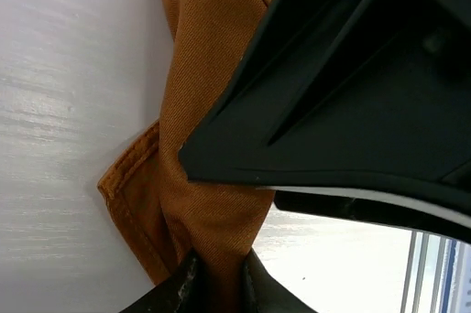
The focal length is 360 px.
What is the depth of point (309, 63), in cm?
9.0
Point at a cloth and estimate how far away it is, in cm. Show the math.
Pixel: (165, 216)
Edge pixels: (108, 207), (268, 207)
Size in the image = 268 − 108 = 160 px
Real size ≈ 5.7 cm
Distance = focal length × real size / size in the image = 360 × 5.7 / 160 = 12.8 cm
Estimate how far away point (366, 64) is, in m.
0.080
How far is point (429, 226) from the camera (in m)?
0.125
